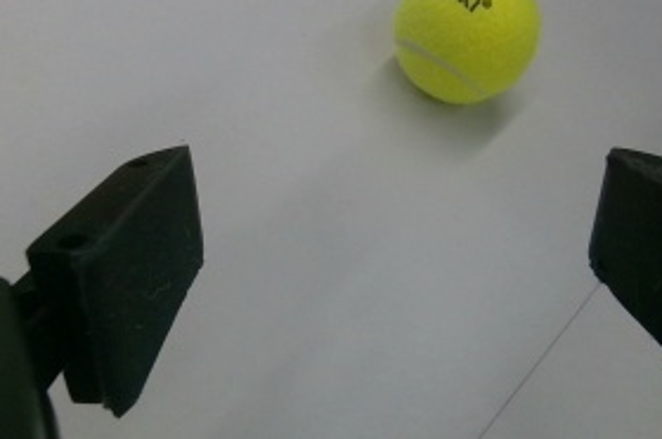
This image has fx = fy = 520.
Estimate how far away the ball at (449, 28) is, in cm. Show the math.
Physical size: about 6.5 cm
Edge pixels: (393, 28), (540, 28)
Size in pixels = 540 - 393 = 147 px
Depth = focal length * physical size / size in pixels = 520 * 6.5 / 147 = 23.0 cm
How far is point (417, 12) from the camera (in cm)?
22.3
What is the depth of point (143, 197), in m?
0.082
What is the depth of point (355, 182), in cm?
22.8
